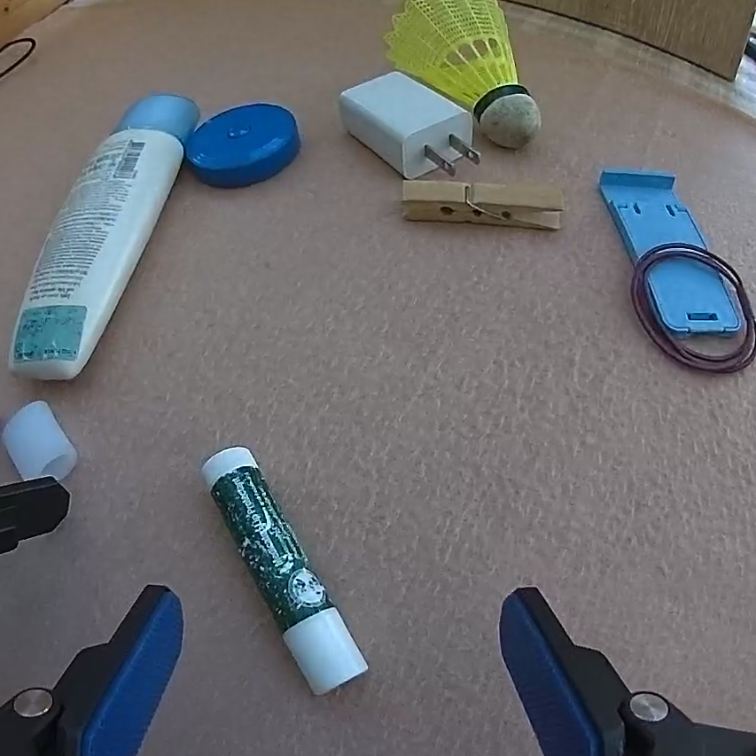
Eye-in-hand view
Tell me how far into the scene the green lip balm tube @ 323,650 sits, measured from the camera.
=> 12.6 cm
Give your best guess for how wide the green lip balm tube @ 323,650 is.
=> 1.5 cm
